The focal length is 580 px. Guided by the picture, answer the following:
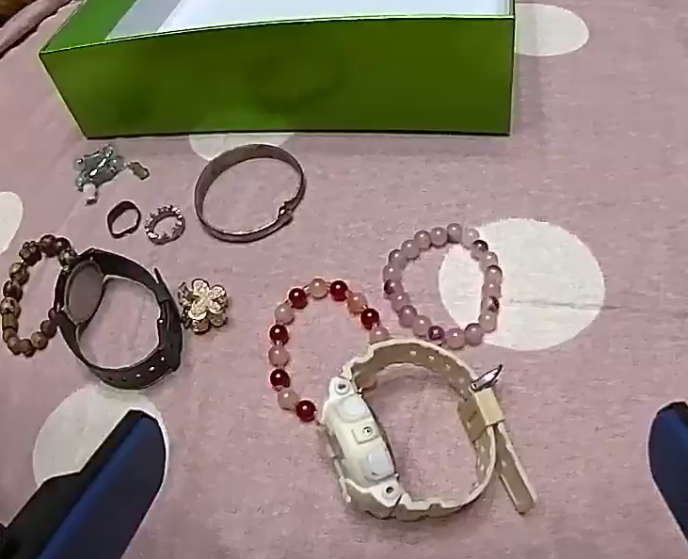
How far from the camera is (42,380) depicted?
0.855ft

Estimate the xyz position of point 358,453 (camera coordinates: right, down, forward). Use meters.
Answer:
(0.004, 0.055, 0.177)

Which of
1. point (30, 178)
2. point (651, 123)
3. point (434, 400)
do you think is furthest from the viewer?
point (30, 178)

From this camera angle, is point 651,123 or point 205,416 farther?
point 651,123

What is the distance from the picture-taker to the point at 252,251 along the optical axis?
0.283 meters

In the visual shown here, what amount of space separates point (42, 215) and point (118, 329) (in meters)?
0.116

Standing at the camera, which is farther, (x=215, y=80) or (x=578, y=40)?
(x=578, y=40)

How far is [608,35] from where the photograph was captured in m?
0.337

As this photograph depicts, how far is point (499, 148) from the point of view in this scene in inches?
11.58

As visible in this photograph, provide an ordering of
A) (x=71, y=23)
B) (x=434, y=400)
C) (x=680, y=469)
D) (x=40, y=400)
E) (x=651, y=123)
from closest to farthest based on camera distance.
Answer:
(x=680, y=469), (x=434, y=400), (x=40, y=400), (x=651, y=123), (x=71, y=23)

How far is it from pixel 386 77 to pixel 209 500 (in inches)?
8.40

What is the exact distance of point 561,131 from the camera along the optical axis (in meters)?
0.294

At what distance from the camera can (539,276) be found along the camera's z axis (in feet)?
0.810

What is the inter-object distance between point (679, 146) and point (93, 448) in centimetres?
33.5

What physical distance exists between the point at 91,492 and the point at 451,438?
0.517 ft

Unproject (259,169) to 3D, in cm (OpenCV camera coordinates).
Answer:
(-4.7, -6.0, 31.4)

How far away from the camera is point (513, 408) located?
0.710 ft

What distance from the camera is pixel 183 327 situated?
265mm

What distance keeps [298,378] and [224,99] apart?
0.166 meters

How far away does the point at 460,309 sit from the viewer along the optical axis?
246mm

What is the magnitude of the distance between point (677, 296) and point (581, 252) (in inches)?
1.96

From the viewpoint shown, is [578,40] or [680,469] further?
[578,40]

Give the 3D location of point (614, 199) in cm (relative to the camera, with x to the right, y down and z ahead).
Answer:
(13.3, -3.9, 26.3)
